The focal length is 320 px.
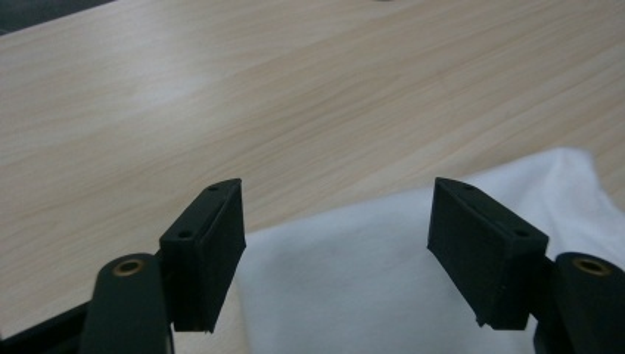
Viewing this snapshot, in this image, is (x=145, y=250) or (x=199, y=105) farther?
(x=199, y=105)

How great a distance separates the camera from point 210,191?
0.303ft

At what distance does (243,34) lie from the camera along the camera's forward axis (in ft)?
0.716

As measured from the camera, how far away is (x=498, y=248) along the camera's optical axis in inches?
2.63

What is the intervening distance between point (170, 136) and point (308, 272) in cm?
10.8

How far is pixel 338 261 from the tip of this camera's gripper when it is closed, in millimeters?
40

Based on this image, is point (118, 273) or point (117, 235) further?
point (117, 235)

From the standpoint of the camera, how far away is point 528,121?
178 millimetres

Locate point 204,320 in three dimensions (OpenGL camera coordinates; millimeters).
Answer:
(-24, -33, -72)

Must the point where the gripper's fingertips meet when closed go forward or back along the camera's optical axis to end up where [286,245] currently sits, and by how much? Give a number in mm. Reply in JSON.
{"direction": "forward", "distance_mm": 32}

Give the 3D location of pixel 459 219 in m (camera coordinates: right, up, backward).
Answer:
(0.038, -0.011, -0.081)

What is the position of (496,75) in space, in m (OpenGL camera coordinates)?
(0.114, 0.062, -0.196)

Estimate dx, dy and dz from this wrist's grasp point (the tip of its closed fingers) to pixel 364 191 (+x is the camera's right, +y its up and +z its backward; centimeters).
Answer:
(1.6, -0.1, -4.7)

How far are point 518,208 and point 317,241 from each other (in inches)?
3.76

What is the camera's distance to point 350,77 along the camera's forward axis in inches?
7.76

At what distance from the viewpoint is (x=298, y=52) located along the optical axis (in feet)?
0.684

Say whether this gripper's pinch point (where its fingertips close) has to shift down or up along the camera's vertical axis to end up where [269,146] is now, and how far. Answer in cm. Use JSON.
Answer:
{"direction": "up", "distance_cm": 2.3}

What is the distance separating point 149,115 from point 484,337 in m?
0.199

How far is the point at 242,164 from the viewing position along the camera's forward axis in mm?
168

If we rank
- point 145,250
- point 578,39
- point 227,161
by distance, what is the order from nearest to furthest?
point 145,250 < point 227,161 < point 578,39

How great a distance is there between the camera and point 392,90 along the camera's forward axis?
0.191 metres

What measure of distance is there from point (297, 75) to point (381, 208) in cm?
10.0

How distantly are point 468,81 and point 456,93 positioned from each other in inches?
0.53

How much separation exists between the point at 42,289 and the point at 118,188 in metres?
0.053

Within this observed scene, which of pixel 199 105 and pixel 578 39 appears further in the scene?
pixel 578 39

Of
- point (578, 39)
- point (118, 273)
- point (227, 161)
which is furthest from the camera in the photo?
point (578, 39)

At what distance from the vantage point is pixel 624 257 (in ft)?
0.446
